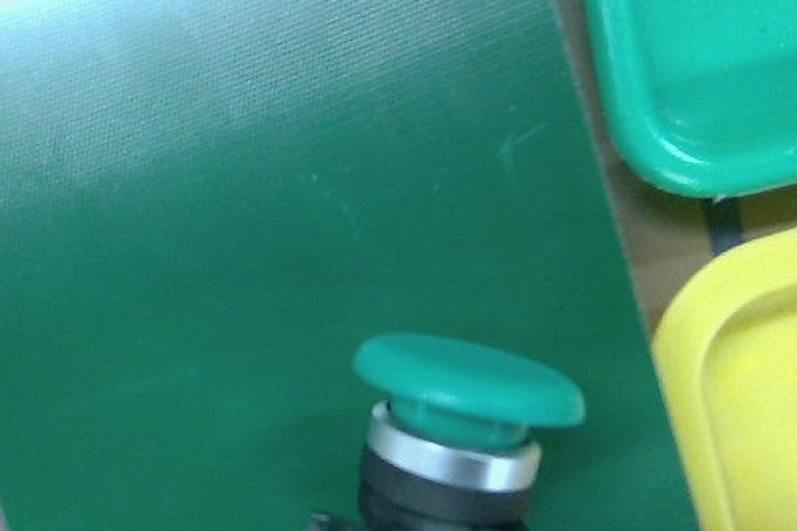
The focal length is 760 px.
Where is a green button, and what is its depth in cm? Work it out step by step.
Location: (461, 394)
Opposite edges: (360, 374), (583, 418)
Size in pixels = sqrt((583 - 360)^2 + (418 - 374)^2) = 227 px
Real size ≈ 4.2 cm
Distance = focal length * real size / size in pixels = 760 * 4.2 / 227 = 14.1 cm
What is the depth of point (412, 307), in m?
0.161
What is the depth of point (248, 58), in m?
0.157
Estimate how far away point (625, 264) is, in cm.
15.7
